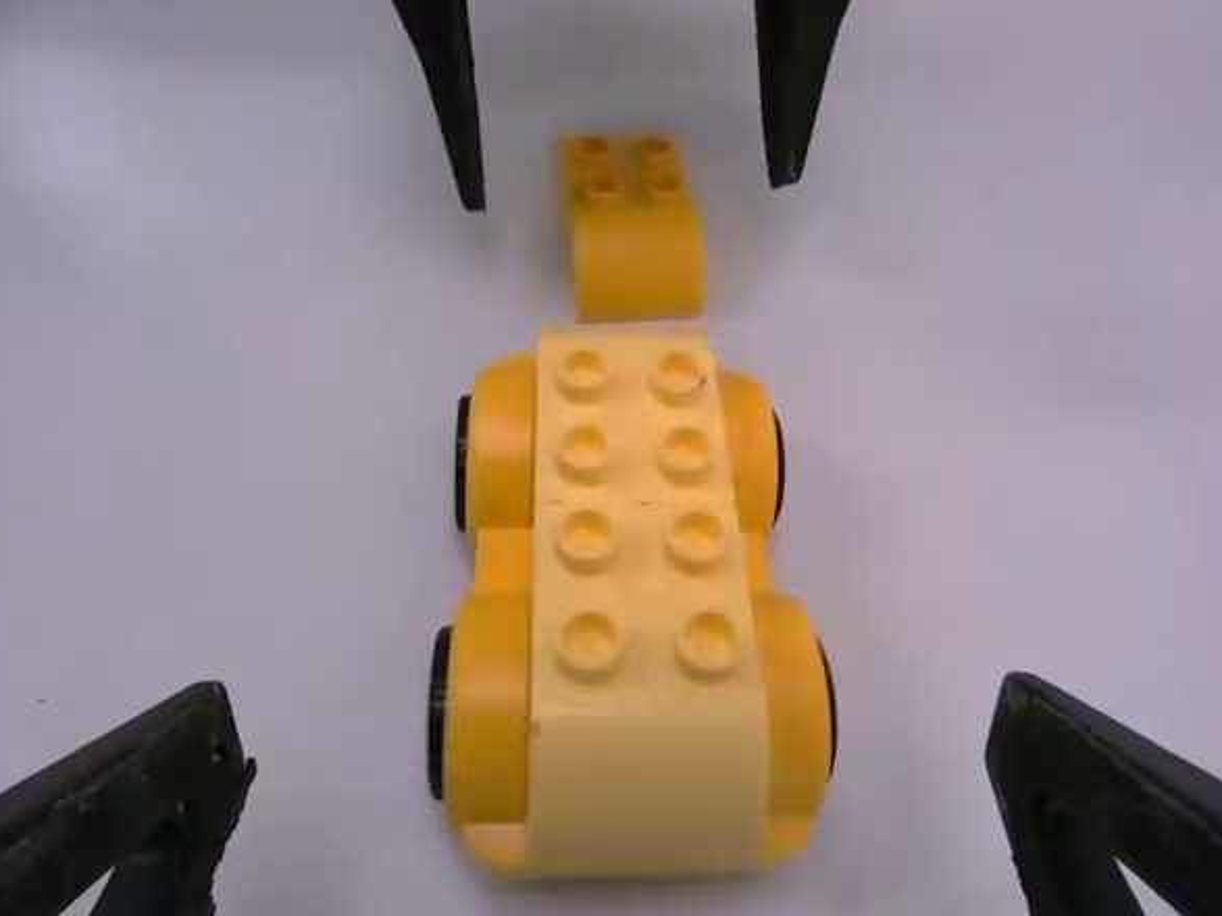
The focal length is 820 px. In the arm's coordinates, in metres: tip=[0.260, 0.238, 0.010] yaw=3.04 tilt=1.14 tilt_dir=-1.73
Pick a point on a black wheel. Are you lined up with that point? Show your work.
Black wheel: at (444, 635)
Going straight down, the gripper lands at: (605, 763)
Error right in the image ≈ -0.024 m
Error up in the image ≈ 0.021 m
Image right, in the arm's axes = (cos(yaw), sin(yaw)) = (cos(3.04), sin(3.04)) = (-0.995, 0.101)
Image up, in the arm's axes = (-sin(yaw), cos(yaw)) = (-0.101, -0.995)
Move = error right × image right + error up × image up = -0.024 × (-0.995, 0.101) + 0.021 × (-0.101, -0.995) = (0.022, -0.023) m
Goal = tip + move = (0.260, 0.238) + (0.022, -0.023) = (0.282, 0.215) m
Length of the move = √(0.022² + (-0.023)²) = 0.032 m
Lined up (within 0.02 m)? 0.032 ≥ 0.02, so no
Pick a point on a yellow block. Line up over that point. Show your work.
Yellow block: at (633, 219)
Going straight down, the gripper lands at: (605, 763)
Error right in the image ≈ 0.008 m
Error up in the image ≈ 0.129 m
Image right, in the arm's axes = (cos(yaw), sin(yaw)) = (cos(3.04), sin(3.04)) = (-0.995, 0.101)
Image up, in the arm's axes = (-sin(yaw), cos(yaw)) = (-0.101, -0.995)
Move = error right × image right + error up × image up = 0.008 × (-0.995, 0.101) + 0.129 × (-0.101, -0.995) = (-0.021, -0.128) m
Goal = tip + move = (0.260, 0.238) + (-0.021, -0.128) = (0.239, 0.110) m
Length of the move = √((-0.021)² + (-0.128)²) = 0.130 m
Lined up before the move (within 0.02 m)? 0.130 ≥ 0.02, so no
